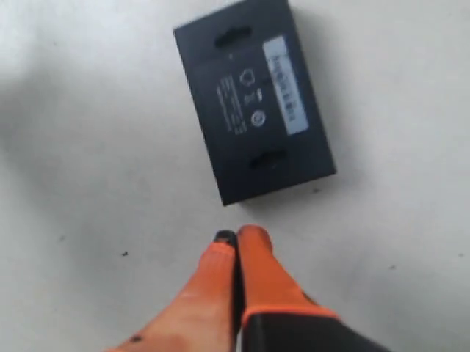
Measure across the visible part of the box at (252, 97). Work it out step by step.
True size: about 5.3 cm
Opposite edges: (197, 113), (310, 81)
Apparent size = sqrt((310 - 197)^2 + (113 - 81)^2) = 117 px
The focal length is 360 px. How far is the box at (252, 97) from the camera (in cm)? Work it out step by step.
Depth = focal length * true size / apparent size = 360 * 5.3 / 117 = 16.3 cm
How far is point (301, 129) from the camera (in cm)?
15.9
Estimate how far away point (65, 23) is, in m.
0.21
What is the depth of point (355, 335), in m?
0.06
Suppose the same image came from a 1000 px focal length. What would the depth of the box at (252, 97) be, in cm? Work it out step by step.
Depth = focal length * true size / apparent size = 1000 * 5.3 / 117 = 45.3 cm
